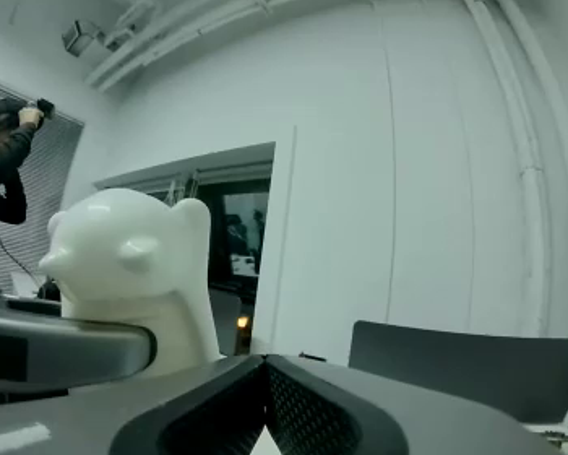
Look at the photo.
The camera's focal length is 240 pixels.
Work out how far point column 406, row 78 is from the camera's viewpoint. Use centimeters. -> Point column 406, row 78 sits about 98 centimeters away.
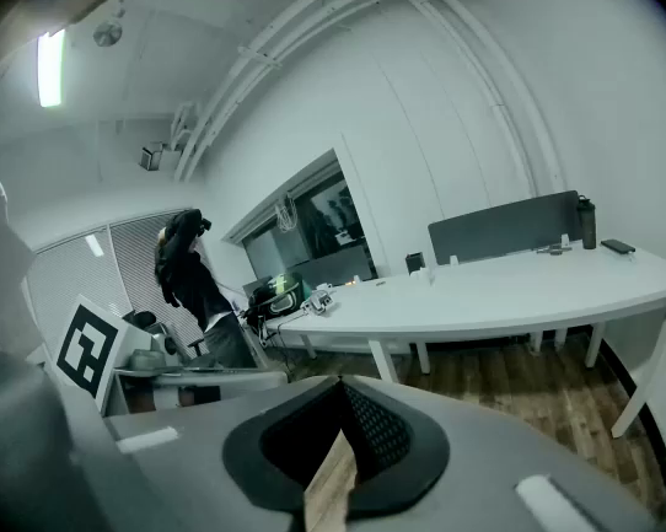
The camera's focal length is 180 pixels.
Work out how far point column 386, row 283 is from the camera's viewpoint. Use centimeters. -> Point column 386, row 283 sits about 98 centimeters away.
